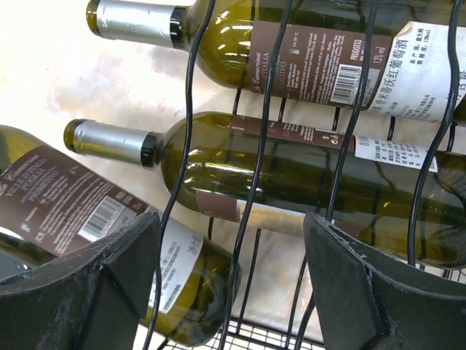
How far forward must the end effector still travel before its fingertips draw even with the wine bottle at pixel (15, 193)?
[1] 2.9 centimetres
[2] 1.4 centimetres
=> 1
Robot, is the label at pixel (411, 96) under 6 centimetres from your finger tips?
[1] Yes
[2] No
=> 2
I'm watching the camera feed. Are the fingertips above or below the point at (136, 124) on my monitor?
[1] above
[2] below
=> 2
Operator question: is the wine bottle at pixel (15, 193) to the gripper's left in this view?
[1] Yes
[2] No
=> 1
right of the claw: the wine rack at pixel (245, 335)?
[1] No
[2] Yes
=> 2
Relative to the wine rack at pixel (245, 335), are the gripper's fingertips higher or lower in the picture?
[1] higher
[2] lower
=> 1
